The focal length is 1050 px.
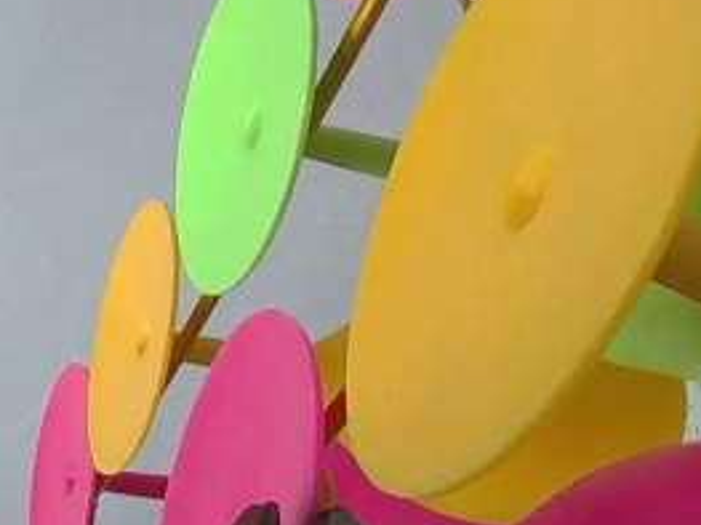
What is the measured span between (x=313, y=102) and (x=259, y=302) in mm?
523

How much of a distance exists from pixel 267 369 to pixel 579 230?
0.077 m

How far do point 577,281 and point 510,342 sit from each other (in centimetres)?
1.2

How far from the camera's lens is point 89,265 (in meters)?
0.689

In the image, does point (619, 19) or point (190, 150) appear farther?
point (190, 150)

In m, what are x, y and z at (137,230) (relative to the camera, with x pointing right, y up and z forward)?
(-0.061, 0.009, 0.299)

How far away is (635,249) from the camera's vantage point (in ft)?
0.294

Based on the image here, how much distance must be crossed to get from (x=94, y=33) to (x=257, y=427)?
0.555 metres

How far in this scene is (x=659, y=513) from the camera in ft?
0.560

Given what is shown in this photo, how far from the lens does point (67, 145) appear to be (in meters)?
0.676

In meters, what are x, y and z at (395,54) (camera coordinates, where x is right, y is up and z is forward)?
(0.030, 0.139, 0.736)

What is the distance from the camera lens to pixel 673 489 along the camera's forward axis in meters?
0.175

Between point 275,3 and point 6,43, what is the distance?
0.477 m

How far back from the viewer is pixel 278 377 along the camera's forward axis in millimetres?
161

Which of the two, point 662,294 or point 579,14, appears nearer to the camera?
point 579,14

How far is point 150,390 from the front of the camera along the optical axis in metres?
0.265

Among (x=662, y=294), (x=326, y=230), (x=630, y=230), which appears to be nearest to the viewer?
(x=630, y=230)

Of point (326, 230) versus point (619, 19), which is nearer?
point (619, 19)

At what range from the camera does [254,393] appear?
0.171 meters

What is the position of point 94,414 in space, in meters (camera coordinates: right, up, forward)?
(-0.074, -0.044, 0.298)

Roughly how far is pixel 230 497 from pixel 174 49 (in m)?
0.556

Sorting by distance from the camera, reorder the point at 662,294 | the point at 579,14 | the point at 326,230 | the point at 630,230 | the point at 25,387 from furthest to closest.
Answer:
the point at 326,230, the point at 25,387, the point at 662,294, the point at 579,14, the point at 630,230

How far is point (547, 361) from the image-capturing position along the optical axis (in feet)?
0.318
